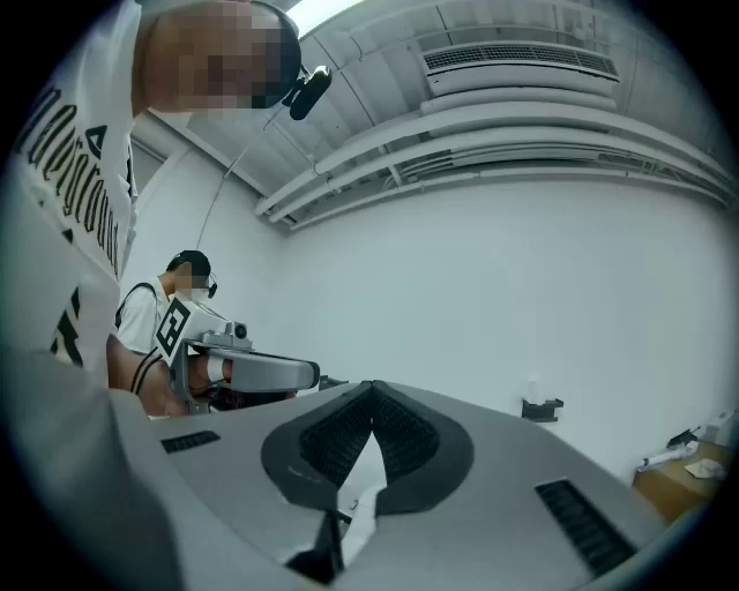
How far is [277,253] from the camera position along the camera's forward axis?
175.7cm

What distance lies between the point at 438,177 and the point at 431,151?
0.212m

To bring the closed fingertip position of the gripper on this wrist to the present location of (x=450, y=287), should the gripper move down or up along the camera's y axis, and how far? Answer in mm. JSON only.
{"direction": "up", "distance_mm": 85}

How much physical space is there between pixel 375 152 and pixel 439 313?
4.516 ft

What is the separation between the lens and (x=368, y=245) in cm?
125.6

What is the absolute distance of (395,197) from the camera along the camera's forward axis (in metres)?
1.301

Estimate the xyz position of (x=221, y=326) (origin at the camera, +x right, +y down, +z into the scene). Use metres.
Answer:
(-0.165, 0.035, 0.155)

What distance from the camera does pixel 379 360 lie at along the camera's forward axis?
0.942 metres

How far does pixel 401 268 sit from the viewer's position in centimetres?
107.2

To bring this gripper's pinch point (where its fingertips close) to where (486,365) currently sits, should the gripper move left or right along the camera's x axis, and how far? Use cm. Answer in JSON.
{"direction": "right", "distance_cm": 54.9}

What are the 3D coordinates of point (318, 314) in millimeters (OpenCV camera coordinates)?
(-393, 154, 1261)

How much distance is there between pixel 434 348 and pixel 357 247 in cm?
89.1

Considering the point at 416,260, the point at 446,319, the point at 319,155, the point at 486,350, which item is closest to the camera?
the point at 486,350

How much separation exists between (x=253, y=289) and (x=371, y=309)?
3.953 ft

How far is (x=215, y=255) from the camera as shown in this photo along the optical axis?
1172mm

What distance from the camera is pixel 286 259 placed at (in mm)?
1722

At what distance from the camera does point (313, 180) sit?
146.8 centimetres

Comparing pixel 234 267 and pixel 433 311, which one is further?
pixel 234 267

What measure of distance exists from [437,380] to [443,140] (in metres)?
1.350

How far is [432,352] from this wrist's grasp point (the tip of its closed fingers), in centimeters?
82.8

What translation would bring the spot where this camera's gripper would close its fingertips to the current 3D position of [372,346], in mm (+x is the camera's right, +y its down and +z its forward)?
(16, 255, 880)

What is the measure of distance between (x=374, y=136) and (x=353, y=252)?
0.798m

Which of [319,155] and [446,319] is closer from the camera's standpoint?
[446,319]

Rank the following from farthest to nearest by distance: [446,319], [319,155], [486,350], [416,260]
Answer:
[319,155] → [416,260] → [446,319] → [486,350]

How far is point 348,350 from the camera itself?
105.1 centimetres

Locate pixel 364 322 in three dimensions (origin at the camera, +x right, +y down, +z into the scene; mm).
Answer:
(-41, 177, 1063)

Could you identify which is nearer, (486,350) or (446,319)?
(486,350)
